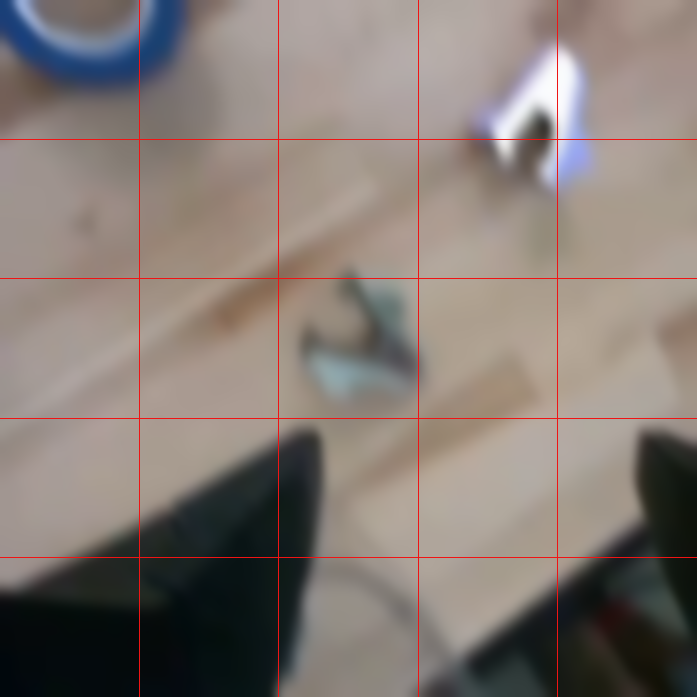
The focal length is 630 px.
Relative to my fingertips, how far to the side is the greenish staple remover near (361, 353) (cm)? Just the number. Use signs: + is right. -3.7
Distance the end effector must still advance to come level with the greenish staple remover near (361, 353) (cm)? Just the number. 15.4
